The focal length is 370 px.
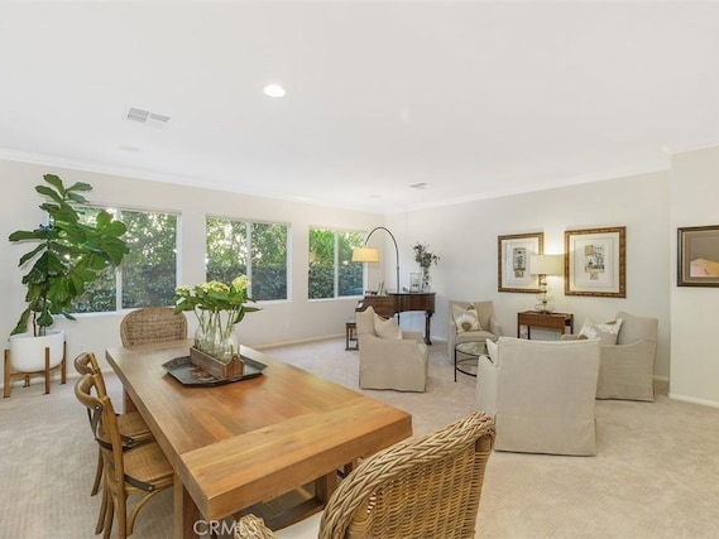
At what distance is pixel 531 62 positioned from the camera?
2.25 m

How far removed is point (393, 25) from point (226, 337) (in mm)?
1912

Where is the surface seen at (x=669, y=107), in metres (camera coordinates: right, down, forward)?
(2.46, -1.28, 2.82)

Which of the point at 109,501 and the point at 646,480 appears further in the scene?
the point at 646,480

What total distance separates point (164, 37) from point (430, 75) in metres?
1.59

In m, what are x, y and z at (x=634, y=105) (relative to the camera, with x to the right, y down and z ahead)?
(2.16, -1.28, 2.79)

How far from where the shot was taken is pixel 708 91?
2.56m

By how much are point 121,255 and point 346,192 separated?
10.8 ft

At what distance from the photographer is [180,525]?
1.37 meters

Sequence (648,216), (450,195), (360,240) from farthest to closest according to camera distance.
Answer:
(360,240)
(450,195)
(648,216)

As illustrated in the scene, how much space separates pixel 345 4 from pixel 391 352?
3.08 meters

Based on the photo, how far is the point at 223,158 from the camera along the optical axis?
14.3ft

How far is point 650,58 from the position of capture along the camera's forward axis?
218 centimetres

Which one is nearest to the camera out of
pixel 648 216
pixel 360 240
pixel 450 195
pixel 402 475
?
pixel 402 475

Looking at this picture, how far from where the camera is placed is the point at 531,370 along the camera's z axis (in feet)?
8.31

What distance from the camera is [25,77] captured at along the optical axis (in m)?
2.58

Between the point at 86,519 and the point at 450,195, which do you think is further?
the point at 450,195

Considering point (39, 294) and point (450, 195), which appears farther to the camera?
point (450, 195)

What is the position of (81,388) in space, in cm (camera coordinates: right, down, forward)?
(-113, 48, 155)

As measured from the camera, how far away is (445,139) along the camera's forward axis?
3.59 metres

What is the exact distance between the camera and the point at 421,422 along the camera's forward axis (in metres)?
3.14

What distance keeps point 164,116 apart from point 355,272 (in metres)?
4.84

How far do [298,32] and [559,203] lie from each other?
4456mm
